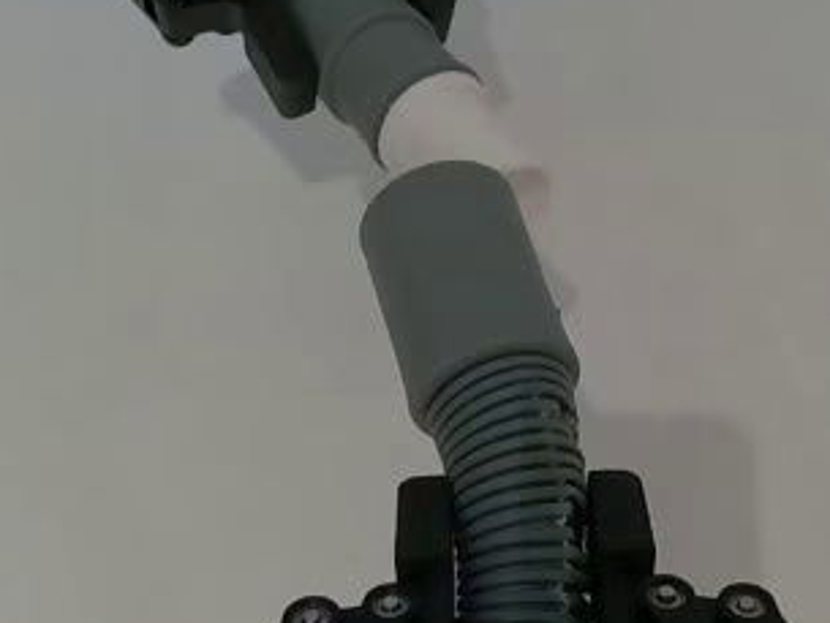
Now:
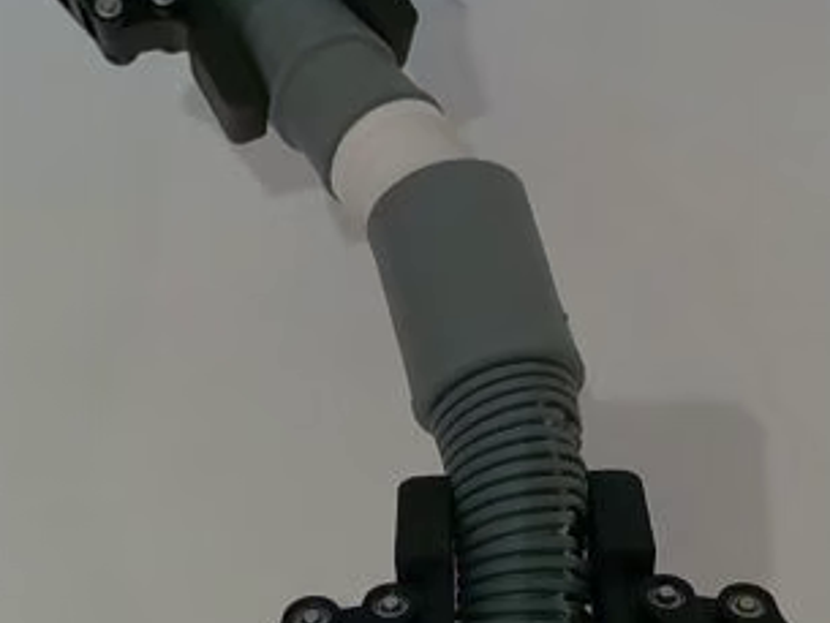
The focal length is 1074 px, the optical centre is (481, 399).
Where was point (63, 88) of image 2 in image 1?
[101, 85]
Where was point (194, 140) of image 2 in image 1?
[228, 133]
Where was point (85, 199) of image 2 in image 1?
[125, 190]
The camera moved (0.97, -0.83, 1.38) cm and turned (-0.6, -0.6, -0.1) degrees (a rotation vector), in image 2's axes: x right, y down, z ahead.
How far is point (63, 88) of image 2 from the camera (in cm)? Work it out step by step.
Match in image 1: (101, 85)
Lens distortion: small
Without the rotation = (101, 85) rotated by (0.6, 0.6, 0.1) degrees = (113, 73)
Shift in x = 113 - 63 = 50 px
Pixels from centre = 113 - 481 = -368 px
Depth = (focal length × move right - pixels from centre × move ahead) / shift = (1074 × 0.97 - (-368) × 1.38) / 50 = (1041.78 - (-507.84)) / 50 = 1549.62 / 50 = 31.0 cm
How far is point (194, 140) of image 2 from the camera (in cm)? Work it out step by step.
Match in image 1: (228, 133)
Lens distortion: small
Without the rotation = (228, 133) rotated by (0.6, 0.6, 0.1) degrees = (240, 121)
Shift in x = 240 - 194 = 46 px
Pixels from centre = 240 - 481 = -241 px
Depth = (focal length × move right - pixels from centre × move ahead) / shift = (1074 × 0.97 - (-241) × 1.38) / 46 = (1041.78 - (-332.58)) / 46 = 1374.36 / 46 = 29.9 cm
